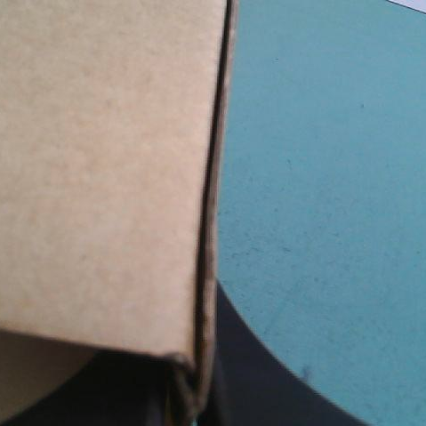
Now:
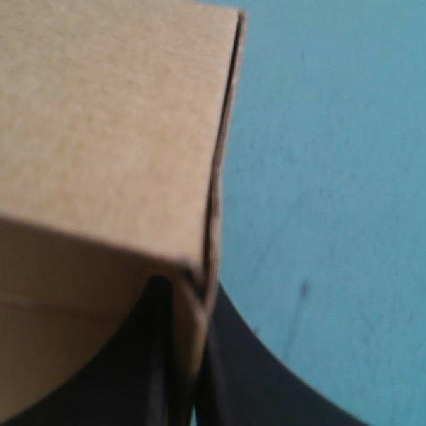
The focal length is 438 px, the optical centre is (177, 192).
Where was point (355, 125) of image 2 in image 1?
[340, 220]
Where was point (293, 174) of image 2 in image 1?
[287, 262]
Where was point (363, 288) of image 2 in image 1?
[366, 378]
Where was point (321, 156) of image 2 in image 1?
[312, 246]
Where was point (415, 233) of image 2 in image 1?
[411, 322]
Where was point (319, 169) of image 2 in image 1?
[312, 258]
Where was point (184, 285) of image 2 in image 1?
on the gripper
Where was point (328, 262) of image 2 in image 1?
[328, 349]
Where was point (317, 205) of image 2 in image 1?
[313, 292]
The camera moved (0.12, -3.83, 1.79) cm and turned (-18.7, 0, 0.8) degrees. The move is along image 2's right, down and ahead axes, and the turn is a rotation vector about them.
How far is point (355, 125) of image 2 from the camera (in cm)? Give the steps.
In image 1: (340, 220)
Lens distortion: small
Corrected for the turn = (340, 220) rotated by (18.7, 0, -0.8) degrees = (345, 72)
Disparity in y = 72 - 125 = -53 px
Pixels from centre = 72 - 192 = -120 px
Depth = (focal length × move down - pixels from centre × move ahead) / disparity = (438 × (-3.83) - (-120) × 1.79) / (-53) = (-1677.54 - (-214.8)) / (-53) = -1462.74 / (-53) = 27.6 cm
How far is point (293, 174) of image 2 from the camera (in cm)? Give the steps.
In image 1: (287, 262)
Lens distortion: small
Corrected for the turn = (287, 262) rotated by (18.7, 0, -0.8) degrees = (287, 116)
Disparity in y = 116 - 174 = -58 px
Pixels from centre = 116 - 192 = -76 px
Depth = (focal length × move down - pixels from centre × move ahead) / disparity = (438 × (-3.83) - (-76) × 1.79) / (-58) = (-1677.54 - (-136.04)) / (-58) = -1541.5 / (-58) = 26.6 cm
